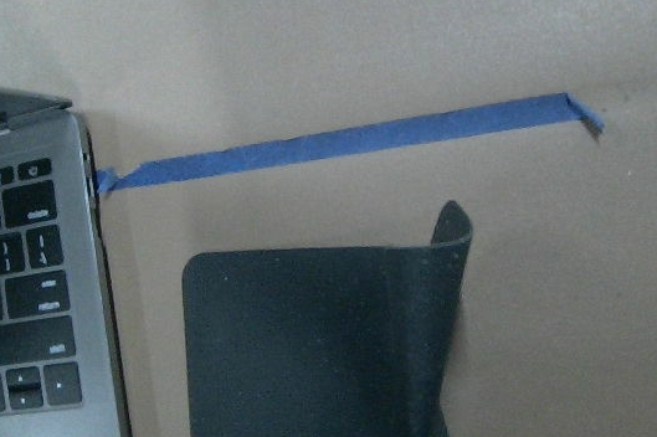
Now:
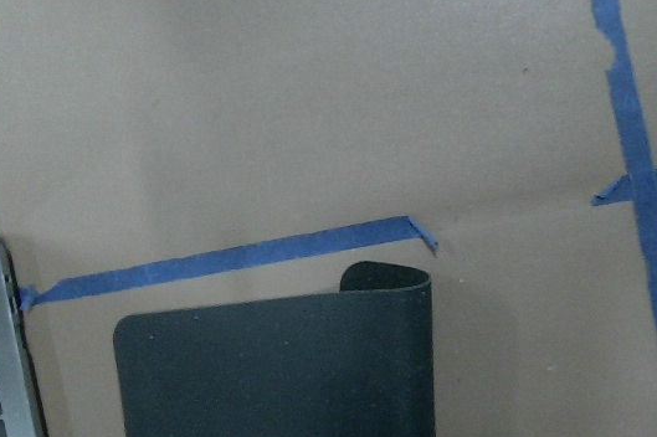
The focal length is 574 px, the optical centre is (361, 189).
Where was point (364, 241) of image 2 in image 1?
[508, 124]
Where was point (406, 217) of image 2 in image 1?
[564, 95]
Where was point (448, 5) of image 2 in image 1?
out of view
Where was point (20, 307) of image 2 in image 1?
[97, 191]
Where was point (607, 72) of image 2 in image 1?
out of view
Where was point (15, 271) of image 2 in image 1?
[93, 149]
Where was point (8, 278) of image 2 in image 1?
[86, 157]
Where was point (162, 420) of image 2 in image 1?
[252, 325]
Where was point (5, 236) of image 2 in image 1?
[84, 109]
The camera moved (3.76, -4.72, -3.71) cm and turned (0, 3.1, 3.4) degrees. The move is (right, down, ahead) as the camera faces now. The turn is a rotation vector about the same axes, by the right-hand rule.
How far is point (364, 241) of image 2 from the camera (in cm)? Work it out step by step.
Same point in image 1: (508, 124)
Lens distortion: small
Without the rotation = (508, 124) rotated by (0, -3.1, -3.4) degrees = (471, 117)
Shift in y = 117 − 241 = -124 px
Pixels from centre = 117 − 189 = -72 px
Depth = (focal length × move down − pixels from centre × move ahead) ÷ shift = (574 × (-4.72) − (-72) × (-3.71)) ÷ (-124) = (-2709.28 − 267.12) ÷ (-124) = -2976.4 ÷ (-124) = 24.0 cm
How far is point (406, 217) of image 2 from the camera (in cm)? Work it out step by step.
Same point in image 1: (564, 95)
Lens distortion: small
Without the rotation = (564, 95) rotated by (0, -3.1, -3.4) degrees = (524, 86)
Shift in y = 86 − 217 = -131 px
Pixels from centre = 86 − 189 = -103 px
Depth = (focal length × move down − pixels from centre × move ahead) ÷ shift = (574 × (-4.72) − (-103) × (-3.71)) ÷ (-131) = (-2709.28 − 382.13) ÷ (-131) = -3091.41 ÷ (-131) = 23.6 cm
